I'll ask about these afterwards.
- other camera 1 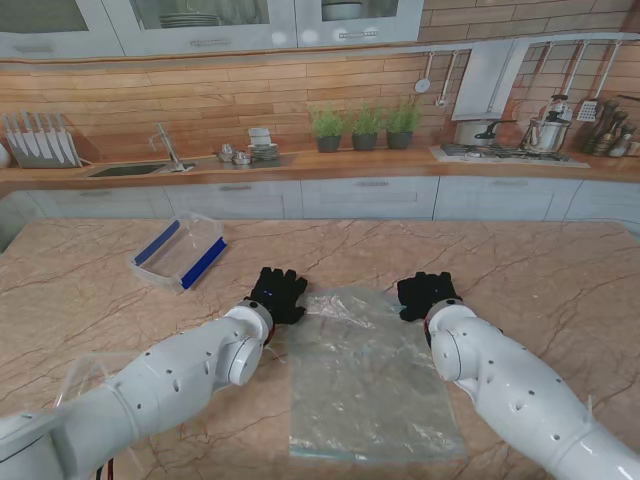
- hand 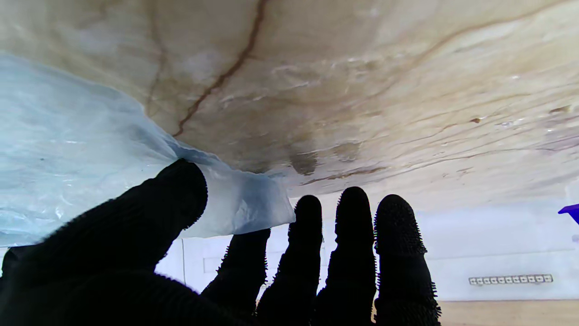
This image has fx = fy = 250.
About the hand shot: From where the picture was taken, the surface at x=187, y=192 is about 77 mm away.
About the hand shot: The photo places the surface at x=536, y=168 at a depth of 155 mm.
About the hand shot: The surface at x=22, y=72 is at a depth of 52 mm.
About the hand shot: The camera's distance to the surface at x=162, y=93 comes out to 62 mm.
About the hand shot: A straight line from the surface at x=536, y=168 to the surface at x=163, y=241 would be 214 mm long.
